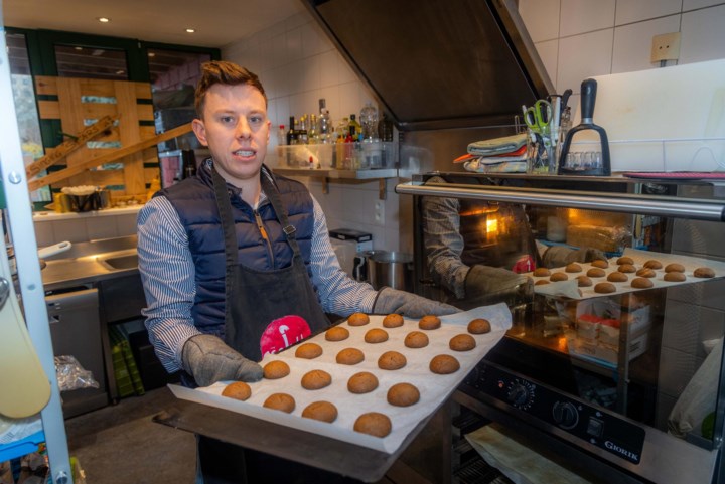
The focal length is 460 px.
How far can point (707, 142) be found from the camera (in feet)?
3.28

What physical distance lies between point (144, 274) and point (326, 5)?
126 cm

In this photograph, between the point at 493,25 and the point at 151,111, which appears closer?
the point at 493,25

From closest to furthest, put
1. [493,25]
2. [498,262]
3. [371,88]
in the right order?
[498,262], [493,25], [371,88]

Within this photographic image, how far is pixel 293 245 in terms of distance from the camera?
1237mm

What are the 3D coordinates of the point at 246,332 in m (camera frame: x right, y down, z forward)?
(-0.29, 0.23, 1.14)

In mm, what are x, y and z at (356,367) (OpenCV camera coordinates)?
(-12, 281, 1020)

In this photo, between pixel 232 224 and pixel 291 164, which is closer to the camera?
pixel 232 224

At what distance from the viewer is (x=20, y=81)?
9.68 ft

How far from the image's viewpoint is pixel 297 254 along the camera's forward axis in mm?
1234

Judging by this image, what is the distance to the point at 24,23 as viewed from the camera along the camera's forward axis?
2.84 meters

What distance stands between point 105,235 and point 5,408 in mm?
2841

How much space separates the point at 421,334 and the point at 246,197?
586mm

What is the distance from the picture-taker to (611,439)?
760mm

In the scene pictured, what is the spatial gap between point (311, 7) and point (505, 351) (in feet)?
5.08

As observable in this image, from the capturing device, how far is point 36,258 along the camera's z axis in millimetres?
611

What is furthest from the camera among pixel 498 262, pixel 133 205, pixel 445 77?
pixel 133 205

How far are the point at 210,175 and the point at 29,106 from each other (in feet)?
8.62

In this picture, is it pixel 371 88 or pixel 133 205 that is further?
pixel 133 205

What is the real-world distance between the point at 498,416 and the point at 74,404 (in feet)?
7.74

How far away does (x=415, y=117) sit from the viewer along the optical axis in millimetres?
2016

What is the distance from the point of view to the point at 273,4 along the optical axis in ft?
8.41

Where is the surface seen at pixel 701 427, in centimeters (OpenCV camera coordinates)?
(50, 27, 68)
